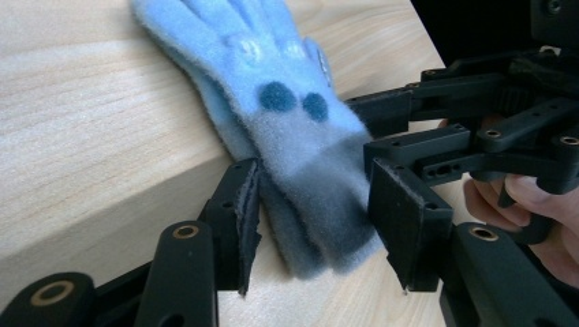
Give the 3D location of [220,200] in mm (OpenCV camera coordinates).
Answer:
(-17, 9, 72)

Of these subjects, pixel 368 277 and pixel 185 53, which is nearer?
pixel 185 53

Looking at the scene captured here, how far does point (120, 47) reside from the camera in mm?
98

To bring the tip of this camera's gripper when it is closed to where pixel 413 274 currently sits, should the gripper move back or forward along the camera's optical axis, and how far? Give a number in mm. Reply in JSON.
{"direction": "back", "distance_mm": 43}

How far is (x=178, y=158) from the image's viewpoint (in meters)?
0.099

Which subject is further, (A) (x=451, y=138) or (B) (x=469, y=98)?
(B) (x=469, y=98)

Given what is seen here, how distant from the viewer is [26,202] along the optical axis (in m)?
0.071

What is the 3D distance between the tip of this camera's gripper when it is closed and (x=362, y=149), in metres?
0.029

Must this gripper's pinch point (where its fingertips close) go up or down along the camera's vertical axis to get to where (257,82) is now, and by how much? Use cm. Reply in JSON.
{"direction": "up", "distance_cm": 3.7}

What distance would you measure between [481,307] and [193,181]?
0.277 feet

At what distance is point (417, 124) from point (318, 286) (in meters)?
0.173

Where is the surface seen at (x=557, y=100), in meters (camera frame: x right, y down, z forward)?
(0.112, -0.027, 0.123)

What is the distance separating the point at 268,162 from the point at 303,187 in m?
0.015

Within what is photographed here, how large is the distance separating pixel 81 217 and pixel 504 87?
0.188 meters

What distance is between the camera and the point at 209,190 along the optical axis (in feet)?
0.339

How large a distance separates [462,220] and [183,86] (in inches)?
9.25

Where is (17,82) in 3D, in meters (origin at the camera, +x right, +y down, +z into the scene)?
(-0.071, -0.021, 0.077)

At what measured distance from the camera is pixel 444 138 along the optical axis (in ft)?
0.320

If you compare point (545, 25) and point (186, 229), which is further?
point (545, 25)

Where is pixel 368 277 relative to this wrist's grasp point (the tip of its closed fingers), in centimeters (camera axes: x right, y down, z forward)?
(2.8, 4.8, 2.9)

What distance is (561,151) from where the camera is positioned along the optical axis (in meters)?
0.102

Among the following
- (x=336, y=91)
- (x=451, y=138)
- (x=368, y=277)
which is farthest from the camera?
(x=336, y=91)

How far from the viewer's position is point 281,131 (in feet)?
0.346

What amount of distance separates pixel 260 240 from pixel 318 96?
6.1 cm

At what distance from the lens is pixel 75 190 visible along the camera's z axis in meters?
0.078

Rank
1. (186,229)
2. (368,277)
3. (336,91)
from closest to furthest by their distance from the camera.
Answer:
(186,229) → (368,277) → (336,91)

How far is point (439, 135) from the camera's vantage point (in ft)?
0.324
